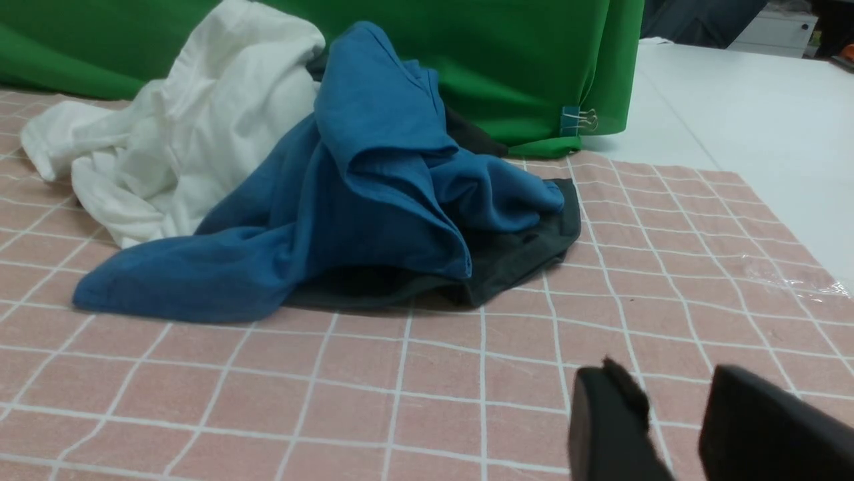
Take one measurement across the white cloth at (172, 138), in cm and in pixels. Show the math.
True size ≈ 22.5 cm
Edges: (78, 197), (324, 44)
Apparent size = sqrt((324 - 78)^2 + (197 - 44)^2) = 290 px
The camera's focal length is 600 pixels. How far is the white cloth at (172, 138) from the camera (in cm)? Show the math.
Distance = focal length * true size / apparent size = 600 * 22.5 / 290 = 46.6 cm
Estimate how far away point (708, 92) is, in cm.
92.5
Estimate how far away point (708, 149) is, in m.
0.719
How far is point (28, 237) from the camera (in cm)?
44.4
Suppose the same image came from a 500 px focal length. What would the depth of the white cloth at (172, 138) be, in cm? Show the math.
Distance = focal length * true size / apparent size = 500 * 22.5 / 290 = 38.8 cm
